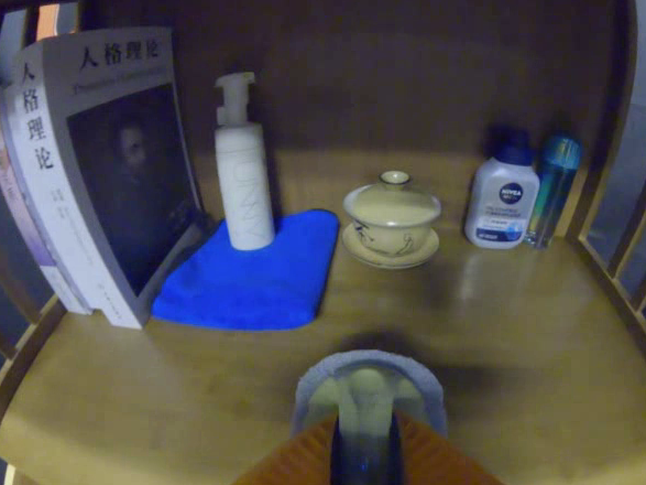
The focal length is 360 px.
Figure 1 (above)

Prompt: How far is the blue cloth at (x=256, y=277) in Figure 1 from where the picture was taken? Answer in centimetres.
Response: approximately 28.1 centimeters

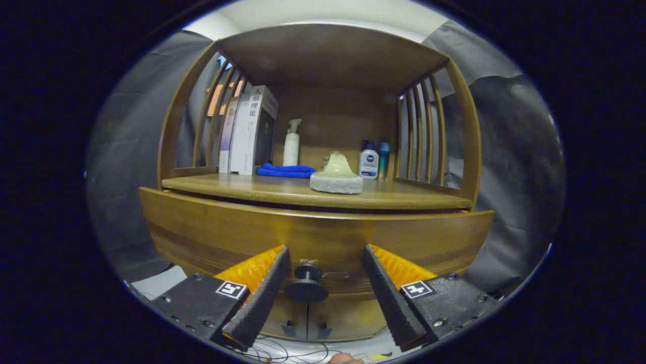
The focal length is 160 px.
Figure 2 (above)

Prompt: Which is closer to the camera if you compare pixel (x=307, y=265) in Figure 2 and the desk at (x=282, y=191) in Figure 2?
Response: pixel (x=307, y=265) in Figure 2

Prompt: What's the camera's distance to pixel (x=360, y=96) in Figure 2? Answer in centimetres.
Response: approximately 49.7 centimeters

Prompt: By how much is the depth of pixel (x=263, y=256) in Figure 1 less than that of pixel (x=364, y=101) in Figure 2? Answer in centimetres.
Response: 19.0 centimeters

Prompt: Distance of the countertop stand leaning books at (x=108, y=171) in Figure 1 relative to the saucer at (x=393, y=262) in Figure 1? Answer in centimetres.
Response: approximately 24.6 centimeters

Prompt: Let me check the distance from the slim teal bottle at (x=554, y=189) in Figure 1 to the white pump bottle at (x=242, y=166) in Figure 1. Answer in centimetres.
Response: approximately 29.3 centimeters

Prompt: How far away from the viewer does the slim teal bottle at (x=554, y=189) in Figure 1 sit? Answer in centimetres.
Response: approximately 29.0 centimeters

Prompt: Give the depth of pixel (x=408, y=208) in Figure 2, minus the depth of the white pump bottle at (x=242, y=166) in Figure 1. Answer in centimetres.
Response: -11.1 centimeters

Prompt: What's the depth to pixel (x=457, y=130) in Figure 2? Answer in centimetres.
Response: approximately 61.4 centimeters

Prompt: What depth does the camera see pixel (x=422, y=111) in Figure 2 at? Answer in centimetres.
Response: approximately 35.8 centimeters

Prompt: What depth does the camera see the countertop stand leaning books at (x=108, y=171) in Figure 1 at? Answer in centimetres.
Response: approximately 22.2 centimeters

